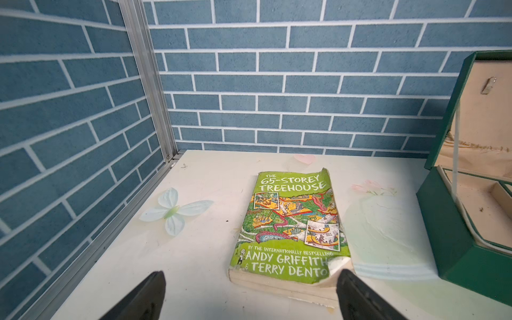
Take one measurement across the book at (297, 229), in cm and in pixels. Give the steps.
Real span ≈ 12.8 cm
Edges: (245, 217), (347, 242)
Span in the image = sqrt((347 - 245)^2 + (242 - 217)^2) = 105 px
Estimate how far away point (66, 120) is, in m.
0.272
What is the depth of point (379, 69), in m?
0.372
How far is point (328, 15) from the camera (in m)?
0.340
